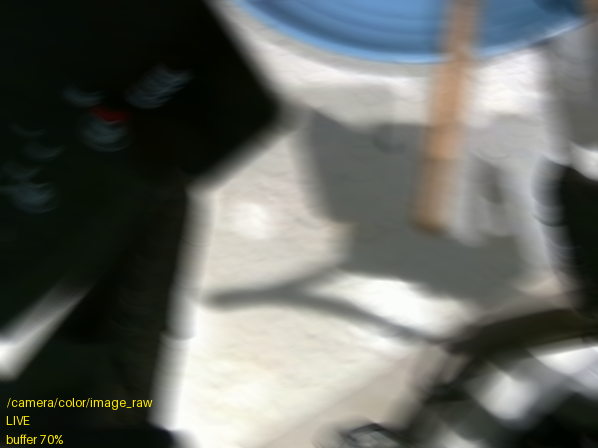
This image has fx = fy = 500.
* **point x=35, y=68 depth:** 22.4 cm
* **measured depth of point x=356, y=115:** 19.2 cm
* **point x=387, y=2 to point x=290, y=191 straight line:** 8.0 cm
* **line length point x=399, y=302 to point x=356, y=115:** 7.5 cm
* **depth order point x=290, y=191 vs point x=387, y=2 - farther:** point x=290, y=191
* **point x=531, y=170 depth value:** 17.5 cm
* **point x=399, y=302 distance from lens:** 19.3 cm
